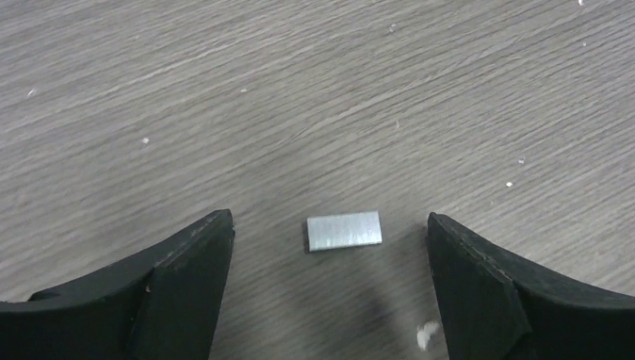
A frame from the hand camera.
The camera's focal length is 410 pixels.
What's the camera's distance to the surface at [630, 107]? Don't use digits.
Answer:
one hundred seventy millimetres
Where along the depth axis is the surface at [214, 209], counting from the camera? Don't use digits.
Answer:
one hundred fifty-eight millimetres
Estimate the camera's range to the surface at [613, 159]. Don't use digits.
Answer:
one hundred sixty-three millimetres
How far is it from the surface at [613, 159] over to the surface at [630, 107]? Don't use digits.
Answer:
twenty-eight millimetres
